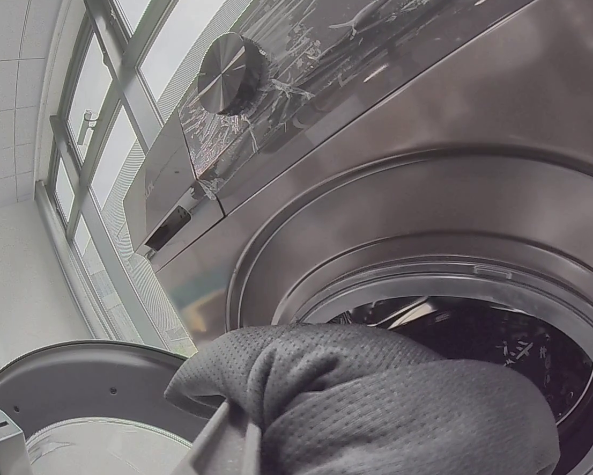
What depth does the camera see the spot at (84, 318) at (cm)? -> 261.4 cm or so.
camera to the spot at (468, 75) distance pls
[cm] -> Roughly 11.4 cm.
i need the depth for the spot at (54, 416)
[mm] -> 214 mm or so.
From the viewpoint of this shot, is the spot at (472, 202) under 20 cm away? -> yes
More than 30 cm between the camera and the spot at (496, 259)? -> no
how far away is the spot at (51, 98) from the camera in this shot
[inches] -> Estimated at 77.3 in.
